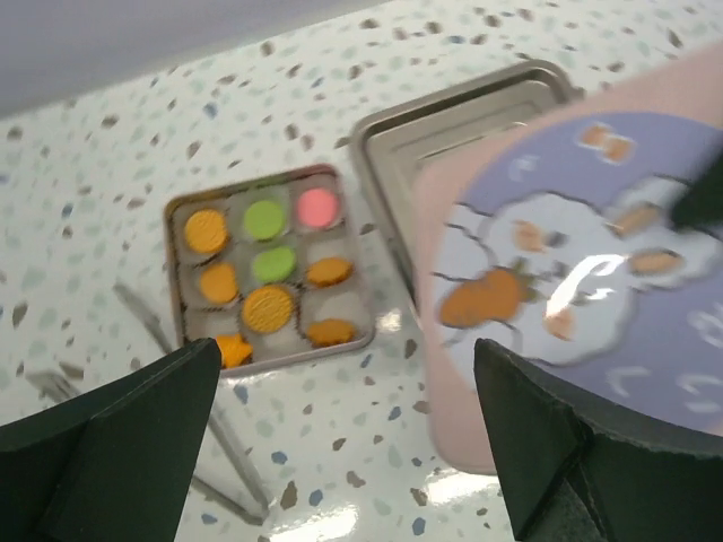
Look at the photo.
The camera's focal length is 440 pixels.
What's the depth of the cookies in this frame? Answer in a sentence.
=> It's 42.7 centimeters away.
Is the metal tray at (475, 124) beyond where the jaws end up after a 72 centimeters advance along their pointing direction? Yes or no?
=> no
State whether the pink box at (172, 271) appears left or right of the gripper. Tell me briefly.
=> Left, no doubt.
How far should you strafe to line up with the cookies? Tell me briefly.
=> 8.8 centimeters left, more or less.
Is the metal tray rightward of where the gripper currently is? Yes or no?
=> yes
